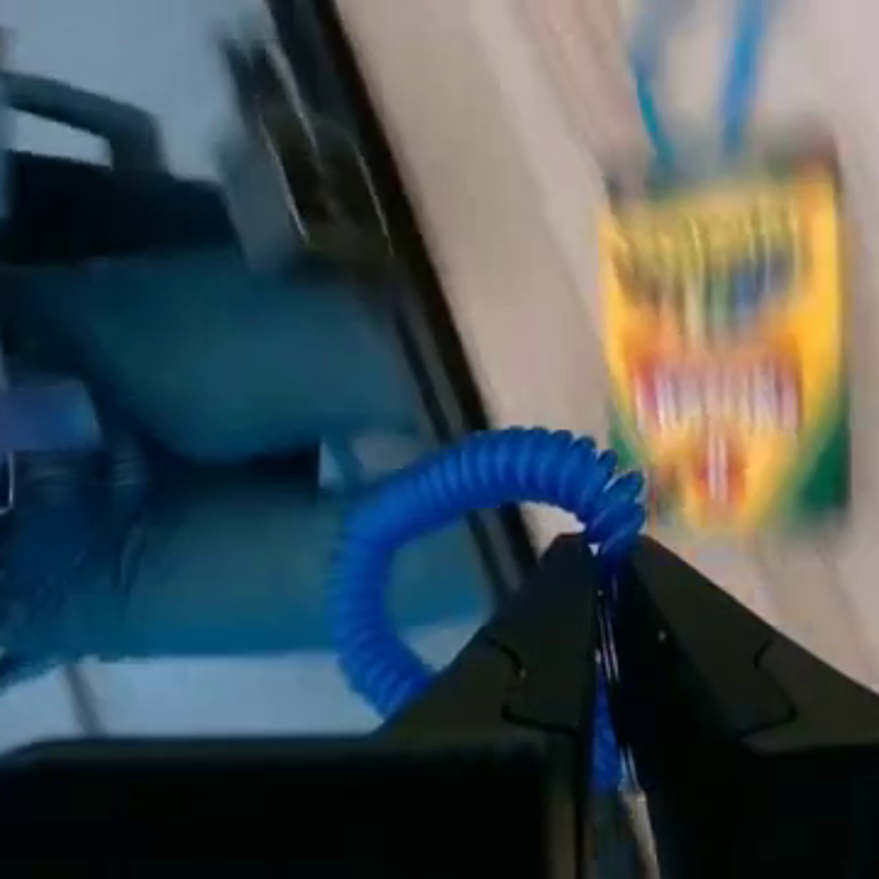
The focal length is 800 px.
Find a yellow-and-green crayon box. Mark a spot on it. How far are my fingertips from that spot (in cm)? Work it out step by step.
Where the fingertips would meet: at (613, 570), depth ≈ 10.9 cm
Yellow-and-green crayon box: at (721, 343), depth ≈ 23.9 cm
Ahead = object depth − fingertip depth = 23.9 − 10.9 = 13.0 cm
Right of the fingertips ≈ 4.5 cm
Down from the fingertips ≈ -4.6 cm
Distance = √(ahead² + right² + down²) = √(13.0² + 4.5² + (-4.6)²) = 14.5 cm
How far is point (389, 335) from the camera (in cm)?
29.9
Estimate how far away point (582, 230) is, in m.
0.265
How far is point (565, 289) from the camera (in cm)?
27.0
